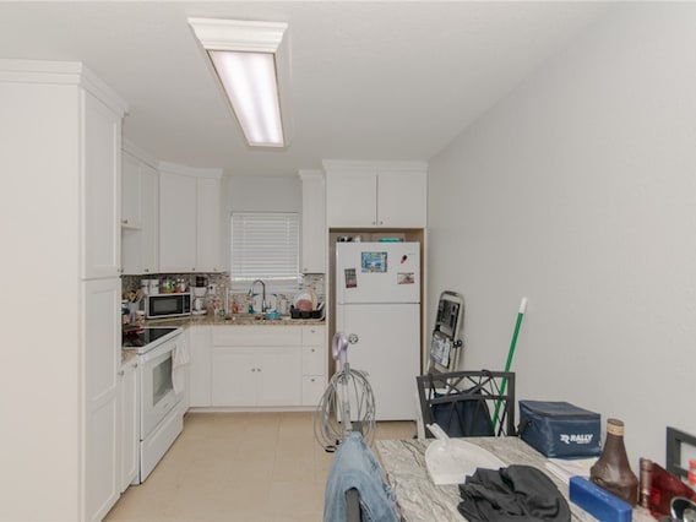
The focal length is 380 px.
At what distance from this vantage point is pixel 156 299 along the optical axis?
3713 millimetres

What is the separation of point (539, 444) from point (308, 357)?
263 cm

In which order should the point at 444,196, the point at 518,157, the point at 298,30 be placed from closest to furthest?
the point at 298,30, the point at 518,157, the point at 444,196

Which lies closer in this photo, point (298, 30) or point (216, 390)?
point (298, 30)

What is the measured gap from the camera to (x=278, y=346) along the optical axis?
3.79 metres

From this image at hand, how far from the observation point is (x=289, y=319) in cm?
395

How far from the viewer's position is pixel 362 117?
2.54m

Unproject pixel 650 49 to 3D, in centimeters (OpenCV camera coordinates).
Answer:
(99, -70, 130)

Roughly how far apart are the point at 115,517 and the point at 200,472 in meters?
0.60

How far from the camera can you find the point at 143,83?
202 centimetres

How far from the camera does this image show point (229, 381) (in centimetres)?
375

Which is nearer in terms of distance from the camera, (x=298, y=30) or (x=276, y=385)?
(x=298, y=30)

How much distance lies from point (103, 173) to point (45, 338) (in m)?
0.92

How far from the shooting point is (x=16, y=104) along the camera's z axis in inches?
70.5

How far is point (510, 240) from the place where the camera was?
2186mm

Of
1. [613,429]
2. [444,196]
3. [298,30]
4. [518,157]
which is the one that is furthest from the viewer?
[444,196]

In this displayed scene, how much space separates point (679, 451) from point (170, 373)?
3188 mm

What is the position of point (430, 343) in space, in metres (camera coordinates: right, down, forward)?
(0.76, 0.76, 3.53)

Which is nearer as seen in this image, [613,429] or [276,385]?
[613,429]

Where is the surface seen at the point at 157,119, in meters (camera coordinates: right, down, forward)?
(-1.30, -0.97, 2.54)

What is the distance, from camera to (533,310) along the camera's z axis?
76.7 inches

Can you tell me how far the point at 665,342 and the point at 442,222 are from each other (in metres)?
2.18

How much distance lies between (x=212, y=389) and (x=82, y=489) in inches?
73.7
